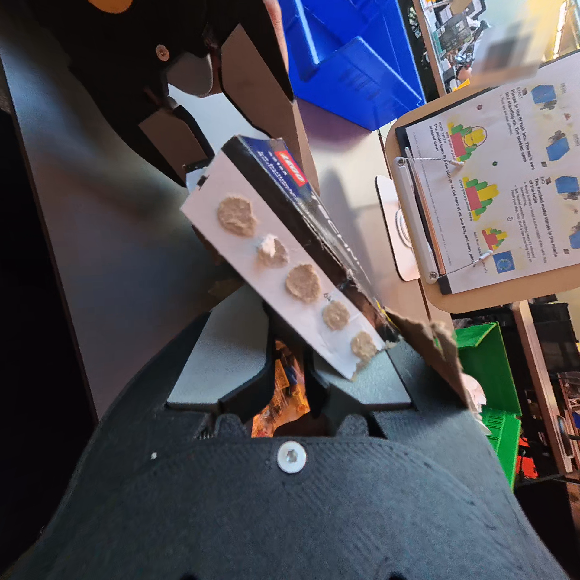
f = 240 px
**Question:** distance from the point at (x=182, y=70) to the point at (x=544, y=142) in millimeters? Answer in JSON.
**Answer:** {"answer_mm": 487}

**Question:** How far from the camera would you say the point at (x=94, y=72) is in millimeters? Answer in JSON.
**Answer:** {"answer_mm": 120}

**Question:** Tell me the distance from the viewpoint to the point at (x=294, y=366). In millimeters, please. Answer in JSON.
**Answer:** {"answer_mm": 207}

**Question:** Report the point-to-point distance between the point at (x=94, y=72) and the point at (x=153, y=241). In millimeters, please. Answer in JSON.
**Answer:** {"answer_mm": 94}

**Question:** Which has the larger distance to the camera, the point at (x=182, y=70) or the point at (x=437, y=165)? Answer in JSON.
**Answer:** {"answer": "point at (x=437, y=165)"}

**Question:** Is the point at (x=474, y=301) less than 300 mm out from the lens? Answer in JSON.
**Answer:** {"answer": false}

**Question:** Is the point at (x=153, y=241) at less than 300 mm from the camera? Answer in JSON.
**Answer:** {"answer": true}

